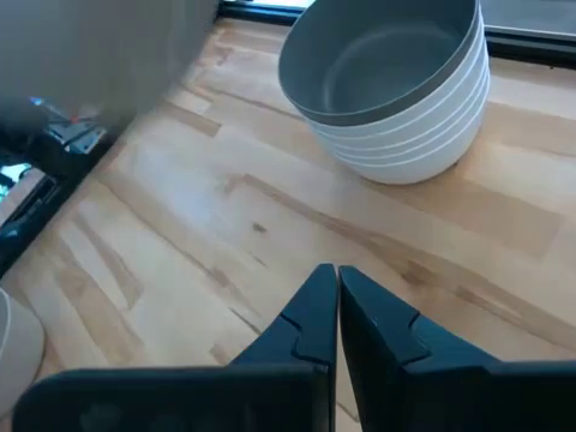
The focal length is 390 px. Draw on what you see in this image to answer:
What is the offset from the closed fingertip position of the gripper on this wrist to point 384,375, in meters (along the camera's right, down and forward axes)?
(0.001, 0.010, -0.039)

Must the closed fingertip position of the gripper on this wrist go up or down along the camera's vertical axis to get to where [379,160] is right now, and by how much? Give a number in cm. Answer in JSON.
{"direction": "up", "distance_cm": 6.3}

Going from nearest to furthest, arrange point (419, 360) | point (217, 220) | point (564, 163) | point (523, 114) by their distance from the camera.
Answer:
1. point (419, 360)
2. point (564, 163)
3. point (523, 114)
4. point (217, 220)

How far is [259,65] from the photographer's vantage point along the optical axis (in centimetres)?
57.3

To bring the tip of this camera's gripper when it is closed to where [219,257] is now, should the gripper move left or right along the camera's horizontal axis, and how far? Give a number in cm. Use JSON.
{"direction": "left", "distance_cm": 9.1}

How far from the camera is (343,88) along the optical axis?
372mm

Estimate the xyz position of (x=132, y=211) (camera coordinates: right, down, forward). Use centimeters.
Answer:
(-21.2, -0.6, 54.9)

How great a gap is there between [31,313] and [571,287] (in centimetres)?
58.0

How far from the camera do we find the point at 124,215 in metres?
0.555

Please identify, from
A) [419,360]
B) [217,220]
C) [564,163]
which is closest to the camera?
[419,360]

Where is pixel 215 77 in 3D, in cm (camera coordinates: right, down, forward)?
(-11.2, -21.5, 61.5)

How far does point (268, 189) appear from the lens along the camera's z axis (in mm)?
451

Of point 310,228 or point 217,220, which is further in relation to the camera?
point 217,220

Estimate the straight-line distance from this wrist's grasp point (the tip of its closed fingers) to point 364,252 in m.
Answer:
0.255

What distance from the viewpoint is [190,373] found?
36 millimetres

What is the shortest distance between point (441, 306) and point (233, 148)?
0.325m

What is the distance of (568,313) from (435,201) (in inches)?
5.29

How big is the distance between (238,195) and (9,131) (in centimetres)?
34.0

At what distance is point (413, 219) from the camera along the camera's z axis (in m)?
0.350

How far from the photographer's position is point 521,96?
13.97 inches

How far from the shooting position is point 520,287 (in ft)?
0.932

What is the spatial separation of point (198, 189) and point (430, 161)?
0.300 metres

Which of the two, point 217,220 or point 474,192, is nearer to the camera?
point 474,192

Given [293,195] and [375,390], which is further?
[293,195]

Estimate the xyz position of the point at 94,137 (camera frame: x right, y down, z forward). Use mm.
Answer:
(-314, -128, 652)

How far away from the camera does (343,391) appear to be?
0.310 meters

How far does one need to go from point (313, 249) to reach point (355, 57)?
0.189 meters
